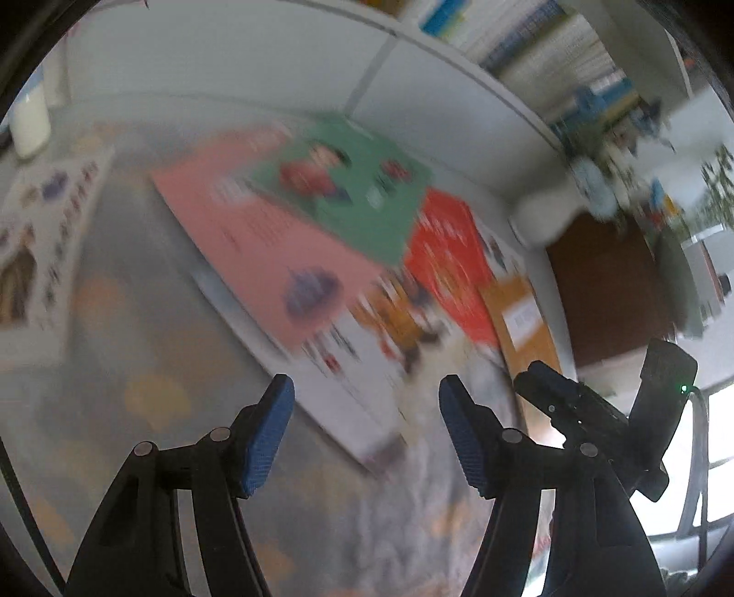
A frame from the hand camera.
The point at (519,258) is how far from the camera? Use a full sentence. Answer: The z-distance from the camera to the point at (519,258) is 16.9 inches.
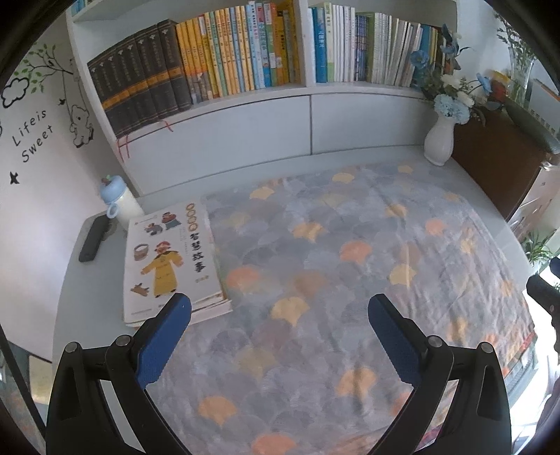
The point at (331,243) is how far from the camera? Use a full sentence. Answer: The z-distance from the camera to the point at (331,243) is 13.9 inches.
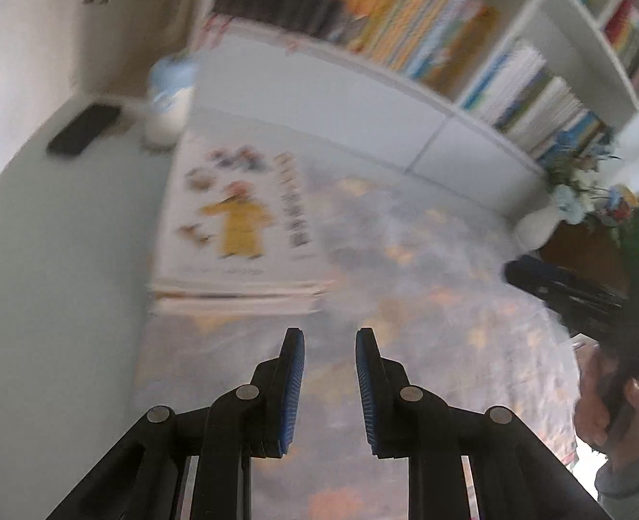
The point at (101,420) is how far from the camera? Use a full sentence. Answer: The z-distance from the camera to the point at (101,420) is 6.8 inches.
